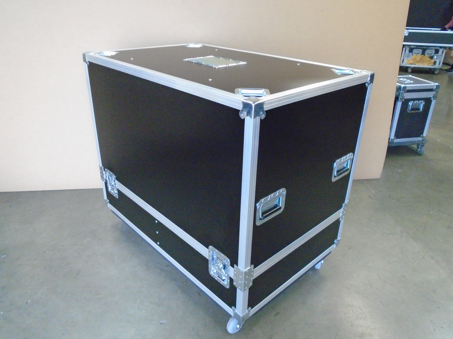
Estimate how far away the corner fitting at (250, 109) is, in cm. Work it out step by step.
Edges: (239, 113), (265, 113)
Actual span ~ 7.7 cm
Span in the image = 265 - 239 = 26 px
Focal length ~ 340 px
Distance from the camera = focal length * actual span / span in the image = 340 * 7.7 / 26 = 100.7 cm
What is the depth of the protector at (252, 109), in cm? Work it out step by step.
Edges: (239, 113), (265, 113)
Actual span ~ 7.7 cm
Span in the image = 265 - 239 = 26 px
Distance from the camera = focal length * actual span / span in the image = 340 * 7.7 / 26 = 100.7 cm
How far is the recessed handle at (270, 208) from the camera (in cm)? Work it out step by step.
Edges: (284, 188), (257, 225)
Actual span ~ 16.2 cm
Span in the image = sqrt((284 - 257)**2 + (225 - 188)**2) = 46 px
Distance from the camera = focal length * actual span / span in the image = 340 * 16.2 / 46 = 119.7 cm
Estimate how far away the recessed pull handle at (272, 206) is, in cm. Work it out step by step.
Edges: (285, 188), (257, 225)
Actual span ~ 16.2 cm
Span in the image = sqrt((285 - 257)**2 + (225 - 188)**2) = 46 px
Distance from the camera = focal length * actual span / span in the image = 340 * 16.2 / 46 = 119.7 cm
